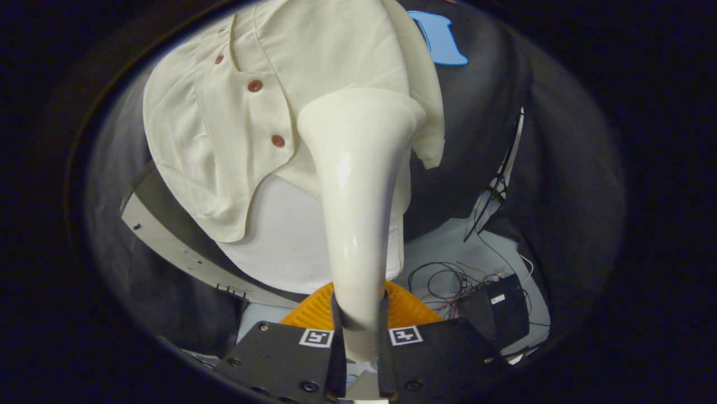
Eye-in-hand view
Operator: What distance is the pale floor near 448,239 from the camera at? (Unit: cm) Tell me briefly.
Robot: The pale floor near 448,239 sits about 111.0 centimeters away.
Operator: What distance is the orange ribbed disc near 408,311 from the camera at? (Unit: cm) Tell me briefly.
Robot: The orange ribbed disc near 408,311 sits about 9.0 centimeters away.
Operator: What distance is pixel 485,201 from the camera at? (Unit: cm) Tell me briefly.
Robot: Pixel 485,201 sits about 104.6 centimeters away.
Operator: What distance is pixel 466,155 from the camera at? (Unit: cm) Tell me briefly.
Robot: Pixel 466,155 sits about 63.3 centimeters away.
Operator: What distance is the garment steamer near 359,196 from the camera at? (Unit: cm) Tell me briefly.
Robot: The garment steamer near 359,196 sits about 9.9 centimeters away.
Operator: What distance is pixel 482,224 from the camera at? (Unit: cm) Tell me briefly.
Robot: Pixel 482,224 sits about 110.2 centimeters away.
Operator: Work out how far pixel 381,285 is from the shirt near 269,111. (Unit: cm) Tell me briefly.
Robot: The distance is about 19.0 centimeters.
Operator: Estimate, in the real 3D scene, the distance from the garment steamer near 359,196 to the orange ribbed disc near 408,311. (Unit: cm) Tell me briefly.
Robot: Somewhere around 8.3 centimeters.
